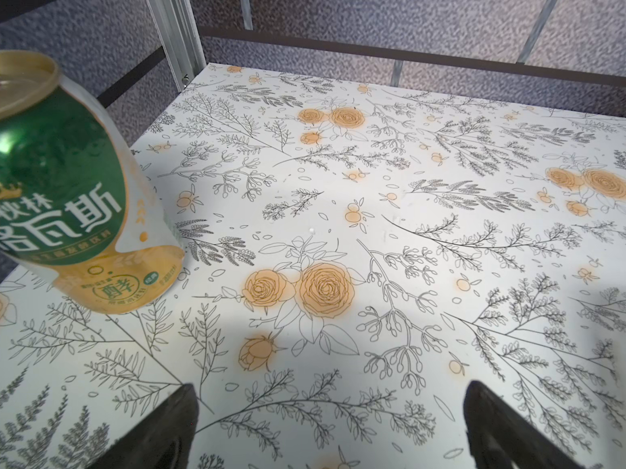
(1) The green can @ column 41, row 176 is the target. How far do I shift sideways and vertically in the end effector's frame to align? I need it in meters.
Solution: Go 0.101 m left and 0.064 m up.
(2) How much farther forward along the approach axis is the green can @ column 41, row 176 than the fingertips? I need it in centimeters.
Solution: Estimated 3.3 cm.
